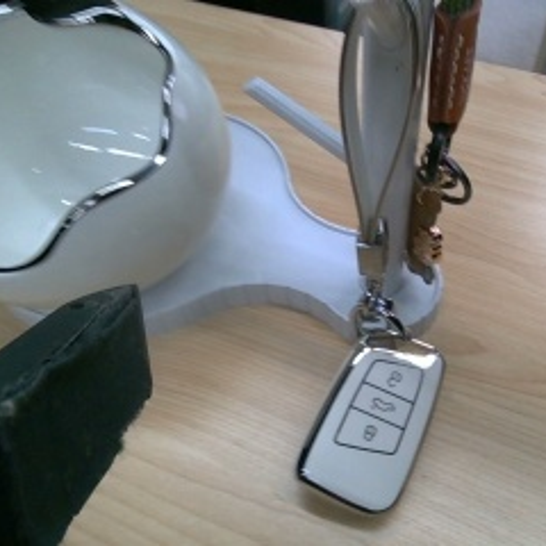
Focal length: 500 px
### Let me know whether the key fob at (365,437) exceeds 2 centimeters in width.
Yep.

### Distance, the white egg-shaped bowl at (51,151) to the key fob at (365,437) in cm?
20.7 centimeters.

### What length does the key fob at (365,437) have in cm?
6.5 centimeters.

